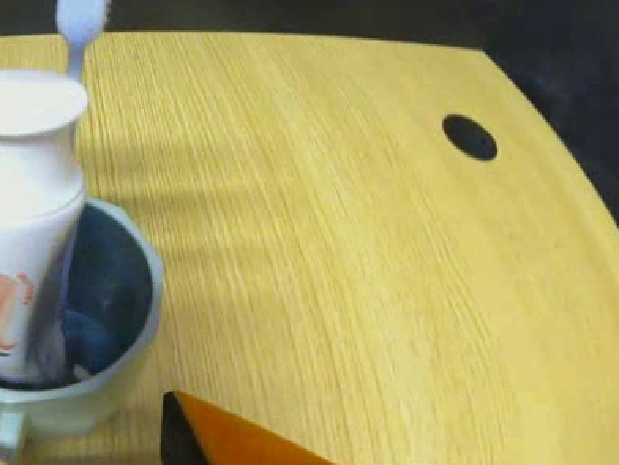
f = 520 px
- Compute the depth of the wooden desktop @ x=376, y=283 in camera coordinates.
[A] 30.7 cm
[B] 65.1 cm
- A
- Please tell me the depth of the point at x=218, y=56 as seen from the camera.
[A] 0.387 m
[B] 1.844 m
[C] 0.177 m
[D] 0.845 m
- A
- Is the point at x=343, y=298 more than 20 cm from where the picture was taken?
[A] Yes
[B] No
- A
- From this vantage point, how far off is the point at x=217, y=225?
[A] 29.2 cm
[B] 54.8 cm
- A
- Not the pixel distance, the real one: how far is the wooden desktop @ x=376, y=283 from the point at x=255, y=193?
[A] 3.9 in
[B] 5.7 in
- A
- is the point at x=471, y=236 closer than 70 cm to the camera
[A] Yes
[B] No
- A
